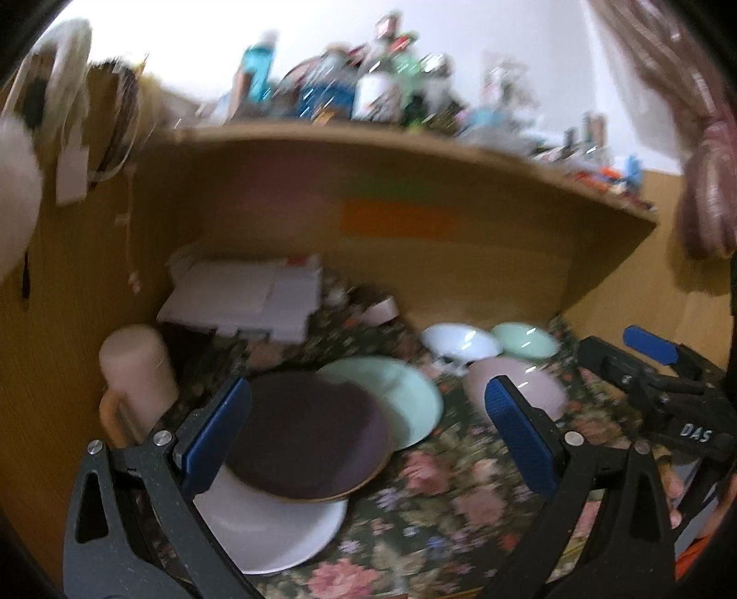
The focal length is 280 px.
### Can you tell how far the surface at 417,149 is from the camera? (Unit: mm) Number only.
233

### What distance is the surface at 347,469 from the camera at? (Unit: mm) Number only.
243

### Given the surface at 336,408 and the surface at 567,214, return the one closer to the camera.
surface at 336,408

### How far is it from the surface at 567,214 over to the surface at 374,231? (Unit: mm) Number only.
422

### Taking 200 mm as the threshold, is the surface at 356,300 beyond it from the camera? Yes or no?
yes

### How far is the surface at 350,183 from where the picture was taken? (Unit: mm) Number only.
437

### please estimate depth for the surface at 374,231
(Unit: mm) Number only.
475

